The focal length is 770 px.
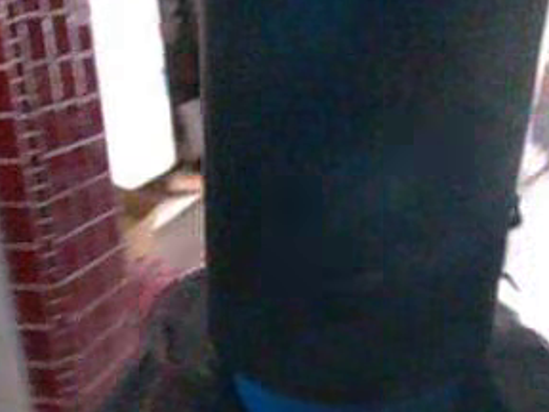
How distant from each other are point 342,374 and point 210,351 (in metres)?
0.01

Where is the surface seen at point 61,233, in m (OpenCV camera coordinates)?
(-0.223, 0.030, 0.814)

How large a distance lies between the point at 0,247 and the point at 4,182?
78 mm

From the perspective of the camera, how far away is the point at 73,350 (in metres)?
0.85

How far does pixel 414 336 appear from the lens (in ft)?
0.20

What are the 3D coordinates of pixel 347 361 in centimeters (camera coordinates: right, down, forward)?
(0.6, 1.3, 6.2)

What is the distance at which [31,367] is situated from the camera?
87.1 cm

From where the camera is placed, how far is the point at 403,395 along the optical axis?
0.210 feet

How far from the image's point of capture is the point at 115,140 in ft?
2.99

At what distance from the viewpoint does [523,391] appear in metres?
0.07

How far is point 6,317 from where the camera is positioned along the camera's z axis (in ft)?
2.86

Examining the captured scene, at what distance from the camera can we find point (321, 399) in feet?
0.21

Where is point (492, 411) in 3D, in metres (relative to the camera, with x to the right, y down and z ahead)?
(0.019, 0.018, 0.066)

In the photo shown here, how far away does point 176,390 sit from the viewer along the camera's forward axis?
66 millimetres
